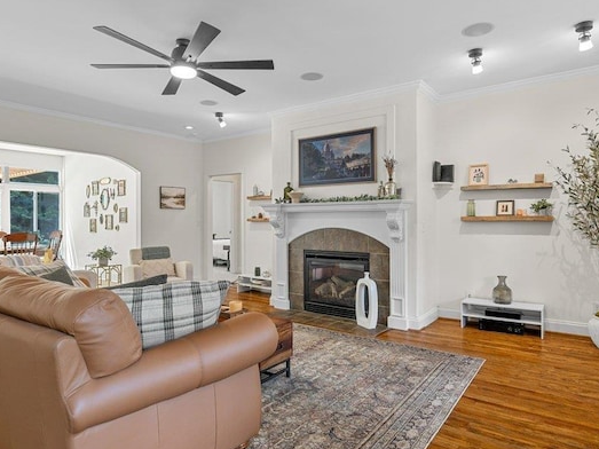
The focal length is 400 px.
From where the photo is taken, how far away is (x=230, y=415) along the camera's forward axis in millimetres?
1992

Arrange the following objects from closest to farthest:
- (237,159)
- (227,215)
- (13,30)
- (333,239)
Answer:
(13,30), (333,239), (237,159), (227,215)

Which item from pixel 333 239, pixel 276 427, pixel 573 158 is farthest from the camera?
pixel 333 239

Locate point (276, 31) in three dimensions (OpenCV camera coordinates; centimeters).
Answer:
(-20, -163, 338)

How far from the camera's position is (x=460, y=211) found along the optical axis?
5135 millimetres

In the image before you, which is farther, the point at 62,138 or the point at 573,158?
the point at 62,138

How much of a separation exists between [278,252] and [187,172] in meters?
2.86

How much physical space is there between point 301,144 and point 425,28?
8.31 feet

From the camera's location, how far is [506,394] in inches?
119

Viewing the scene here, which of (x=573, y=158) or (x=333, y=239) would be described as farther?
(x=333, y=239)

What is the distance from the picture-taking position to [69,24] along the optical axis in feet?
10.4

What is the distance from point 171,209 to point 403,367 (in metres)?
5.16

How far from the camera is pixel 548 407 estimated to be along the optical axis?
2845mm

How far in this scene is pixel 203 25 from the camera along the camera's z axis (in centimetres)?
262

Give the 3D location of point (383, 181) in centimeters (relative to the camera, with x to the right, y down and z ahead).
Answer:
(102, -53, 496)

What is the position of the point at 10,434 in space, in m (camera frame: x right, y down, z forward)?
(-1.25, 0.91, 1.69)

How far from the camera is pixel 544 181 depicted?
181 inches

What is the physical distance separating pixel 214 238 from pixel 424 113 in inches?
250

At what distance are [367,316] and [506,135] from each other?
2.72 meters

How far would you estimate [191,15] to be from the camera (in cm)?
309

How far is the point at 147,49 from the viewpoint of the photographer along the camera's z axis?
291cm

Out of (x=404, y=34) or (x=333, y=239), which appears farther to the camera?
(x=333, y=239)

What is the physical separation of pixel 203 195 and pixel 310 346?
180 inches
